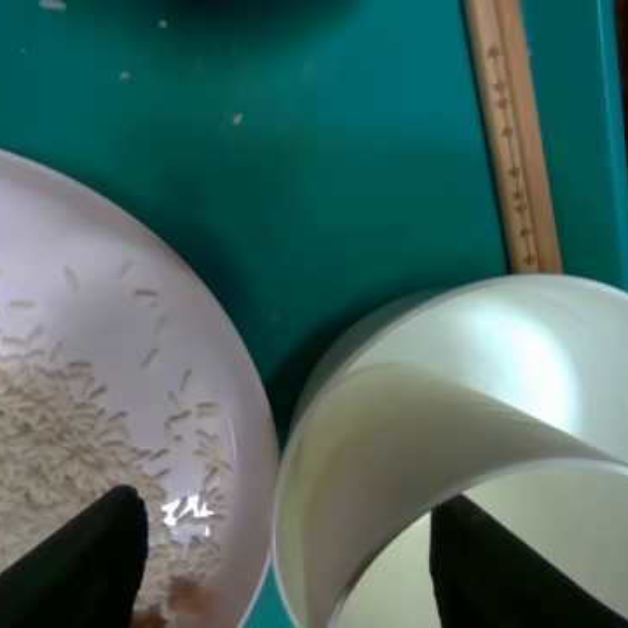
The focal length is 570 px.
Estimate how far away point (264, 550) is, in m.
0.166
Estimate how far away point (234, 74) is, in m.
0.152
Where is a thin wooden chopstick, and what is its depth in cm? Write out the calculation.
Location: (496, 34)
Opposite edges: (487, 140), (540, 131)
Span in pixels = √((540 − 487)² + (140 − 131)²) = 54 px
Actual span ≈ 1.6 cm
Depth = focal length × actual span ÷ span in pixels = 570 × 1.6 ÷ 54 = 16.9 cm
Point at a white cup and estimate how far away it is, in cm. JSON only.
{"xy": [407, 442], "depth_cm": 13.0}
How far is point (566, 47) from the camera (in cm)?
15.8
